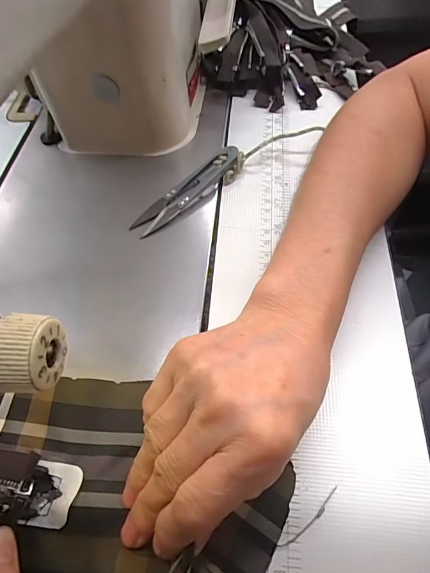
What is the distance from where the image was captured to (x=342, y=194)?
8.74 inches

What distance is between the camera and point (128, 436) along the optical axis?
0.199 m

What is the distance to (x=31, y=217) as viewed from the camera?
28.6cm

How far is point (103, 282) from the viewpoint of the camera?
264 mm

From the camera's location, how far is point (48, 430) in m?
0.202

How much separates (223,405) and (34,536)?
119mm

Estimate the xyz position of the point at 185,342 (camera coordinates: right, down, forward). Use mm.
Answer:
(-13, 25, 170)

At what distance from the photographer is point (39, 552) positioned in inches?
6.84

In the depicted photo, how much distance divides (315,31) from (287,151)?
165 mm

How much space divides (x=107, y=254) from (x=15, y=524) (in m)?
0.164

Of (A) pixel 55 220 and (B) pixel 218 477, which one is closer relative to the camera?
(B) pixel 218 477

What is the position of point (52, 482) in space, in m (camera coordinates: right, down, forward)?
(-0.081, 0.098, 0.189)

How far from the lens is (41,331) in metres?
0.092

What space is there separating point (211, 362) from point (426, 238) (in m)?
1.133

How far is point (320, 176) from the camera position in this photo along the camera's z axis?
0.760 ft

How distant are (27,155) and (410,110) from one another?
0.975 feet

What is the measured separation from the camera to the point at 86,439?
0.653ft

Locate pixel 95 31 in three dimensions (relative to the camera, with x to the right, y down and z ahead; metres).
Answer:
(-0.076, -0.162, 0.241)

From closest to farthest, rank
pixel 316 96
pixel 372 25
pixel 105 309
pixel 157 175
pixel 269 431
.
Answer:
pixel 269 431
pixel 105 309
pixel 157 175
pixel 316 96
pixel 372 25

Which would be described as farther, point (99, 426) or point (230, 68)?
point (230, 68)

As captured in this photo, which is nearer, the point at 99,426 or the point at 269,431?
the point at 269,431

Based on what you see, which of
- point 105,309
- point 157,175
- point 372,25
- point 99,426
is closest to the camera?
point 99,426

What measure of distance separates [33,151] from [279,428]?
31.1 cm
